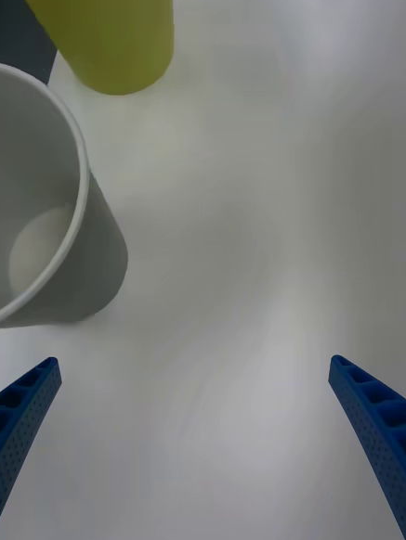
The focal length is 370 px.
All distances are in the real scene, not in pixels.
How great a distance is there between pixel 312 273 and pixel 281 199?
0.347ft

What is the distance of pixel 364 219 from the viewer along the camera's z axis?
472 millimetres

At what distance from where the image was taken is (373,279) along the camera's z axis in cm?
45.5

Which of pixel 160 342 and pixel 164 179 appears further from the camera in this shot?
pixel 164 179

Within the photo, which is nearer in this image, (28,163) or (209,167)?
(28,163)

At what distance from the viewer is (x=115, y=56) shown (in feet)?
1.459

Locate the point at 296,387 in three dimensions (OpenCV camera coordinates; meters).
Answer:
(0.110, 0.138, 0.431)

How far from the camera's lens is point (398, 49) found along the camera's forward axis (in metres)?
0.523

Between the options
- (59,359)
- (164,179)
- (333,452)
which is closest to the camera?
(333,452)

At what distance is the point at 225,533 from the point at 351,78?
60.5 cm

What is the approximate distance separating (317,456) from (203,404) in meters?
0.140

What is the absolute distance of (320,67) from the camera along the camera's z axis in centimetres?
52.1

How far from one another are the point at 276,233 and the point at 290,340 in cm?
13.5

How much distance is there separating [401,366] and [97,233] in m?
0.378

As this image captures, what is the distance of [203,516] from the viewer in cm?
40.5

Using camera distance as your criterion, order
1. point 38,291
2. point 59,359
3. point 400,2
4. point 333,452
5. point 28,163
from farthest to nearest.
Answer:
1. point 400,2
2. point 59,359
3. point 333,452
4. point 28,163
5. point 38,291

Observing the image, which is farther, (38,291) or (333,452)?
(333,452)

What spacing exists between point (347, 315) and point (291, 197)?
16.6 cm

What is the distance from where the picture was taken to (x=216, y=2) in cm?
55.1

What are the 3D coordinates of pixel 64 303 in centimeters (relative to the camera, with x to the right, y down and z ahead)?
(-11.6, 2.8, 30.5)

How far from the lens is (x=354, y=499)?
1.328 ft

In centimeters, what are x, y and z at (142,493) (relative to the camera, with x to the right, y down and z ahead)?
(-6.8, 25.2, 41.2)

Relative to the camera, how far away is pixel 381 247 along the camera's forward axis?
46.4 cm
